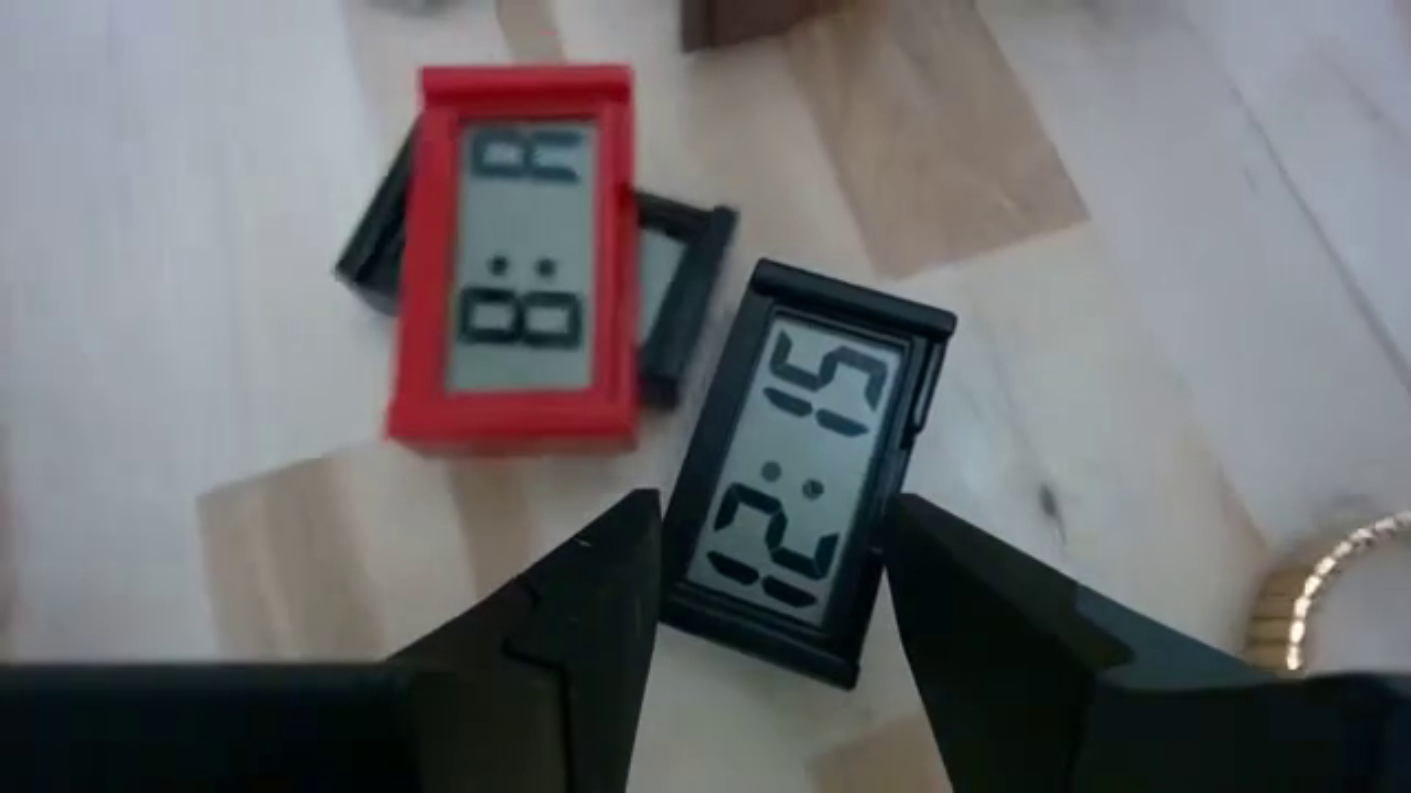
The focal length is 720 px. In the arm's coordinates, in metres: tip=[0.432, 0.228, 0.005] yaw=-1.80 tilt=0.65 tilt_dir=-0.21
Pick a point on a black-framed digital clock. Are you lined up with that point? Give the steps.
Black-framed digital clock: pixel (799, 472)
Where the gripper would land if lowered vertically: (771, 523)
Gap right in the picture ≈ 0.004 m
Gap up in the picture ≈ 0.008 m
Picture right, in the arm's axes = (cos(yaw), sin(yaw)) = (cos(-1.80), sin(-1.80)) = (-0.227, -0.974)
Picture up, in the arm's axes = (-sin(yaw), cos(yaw)) = (0.974, -0.227)
Move = gap right * picture right + gap up * picture up = 0.004 * (-0.227, -0.974) + 0.008 * (0.974, -0.227) = (0.007, -0.006) m
Target = tip + move = (0.432, 0.228) + (0.007, -0.006) = (0.439, 0.222) m
Distance to move = sqrt(0.007^2 + (-0.006)^2) = 0.009 m
Lined up (within 0.02 m)? 0.009 < 0.02, so yes
